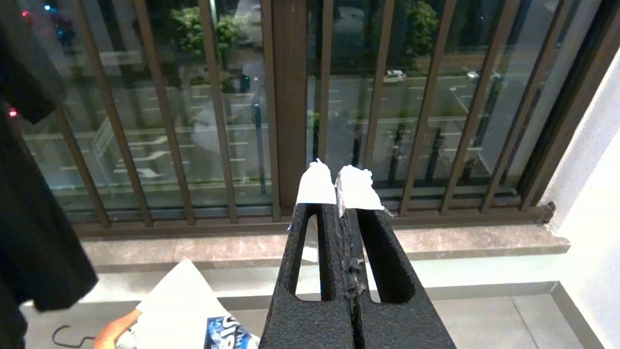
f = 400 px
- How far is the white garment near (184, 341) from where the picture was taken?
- About 86.9 cm.
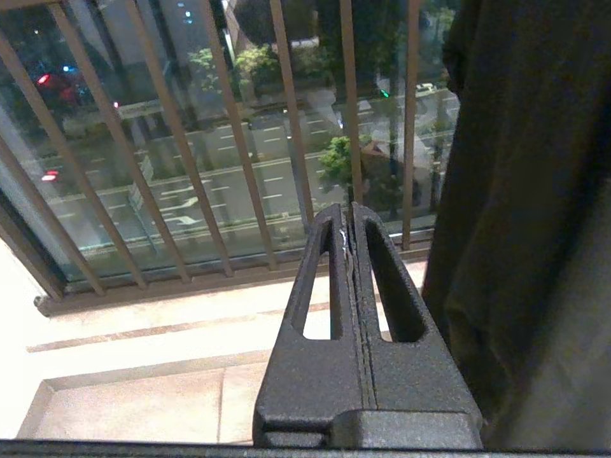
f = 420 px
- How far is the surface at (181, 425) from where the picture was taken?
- About 119.7 cm.
